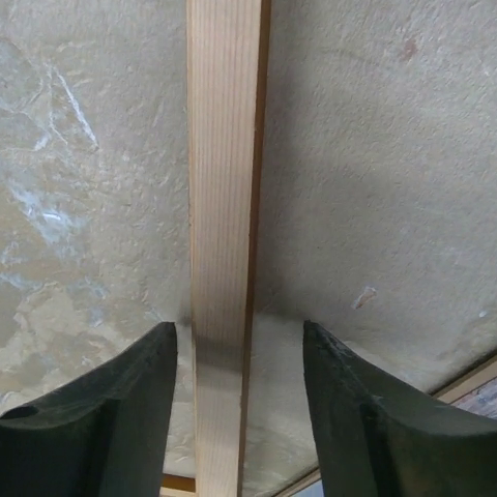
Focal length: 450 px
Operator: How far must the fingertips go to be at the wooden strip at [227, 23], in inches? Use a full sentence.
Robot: From the end effector fingertips to the wooden strip at [227, 23] it is 3.6 inches.
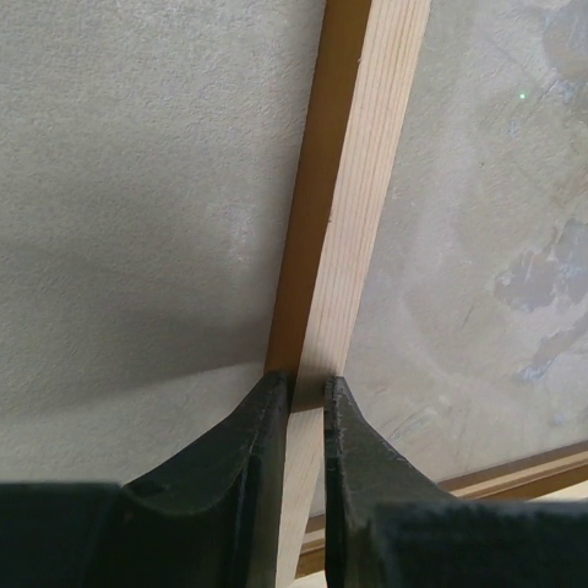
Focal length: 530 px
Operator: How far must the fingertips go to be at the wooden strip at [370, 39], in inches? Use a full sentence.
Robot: From the end effector fingertips to the wooden strip at [370, 39] it is 3.5 inches.
